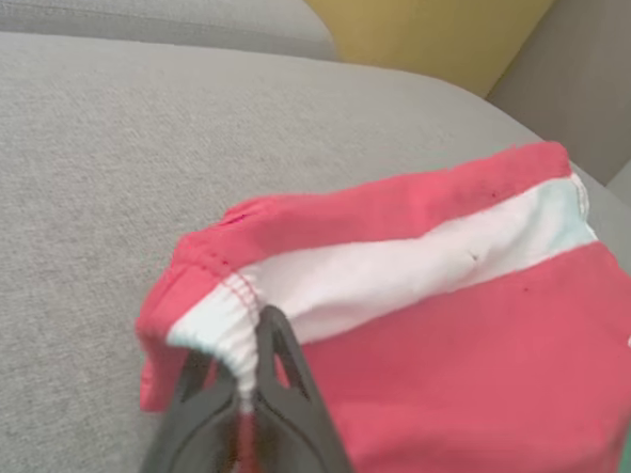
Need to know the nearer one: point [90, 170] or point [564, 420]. Point [564, 420].
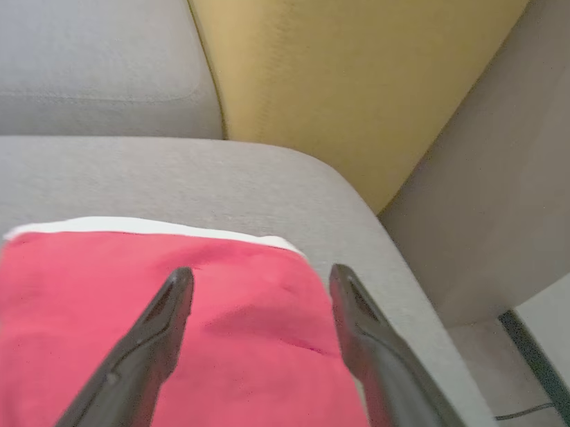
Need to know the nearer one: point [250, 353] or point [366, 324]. Point [366, 324].
